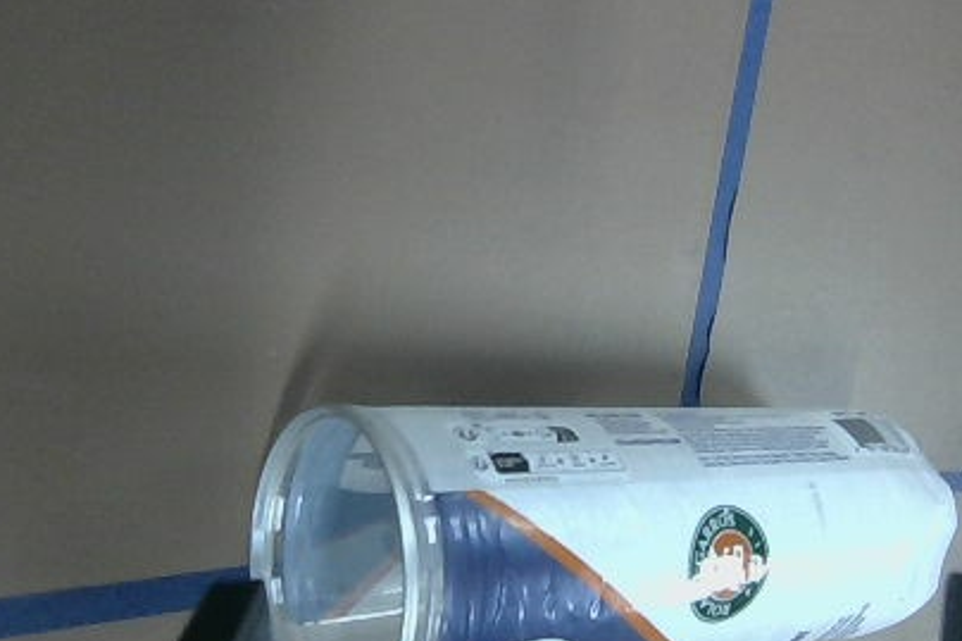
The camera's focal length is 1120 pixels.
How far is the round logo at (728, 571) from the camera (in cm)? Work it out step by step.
True span ≈ 2.9 cm
Opposite edges: (728, 506), (728, 618)
Apparent span = 618 − 506 = 112 px
Depth = focal length × true span ÷ apparent span = 1120 × 2.9 ÷ 112 = 29.0 cm
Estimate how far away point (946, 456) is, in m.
0.480
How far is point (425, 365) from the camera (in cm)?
30.9
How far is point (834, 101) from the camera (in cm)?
38.6
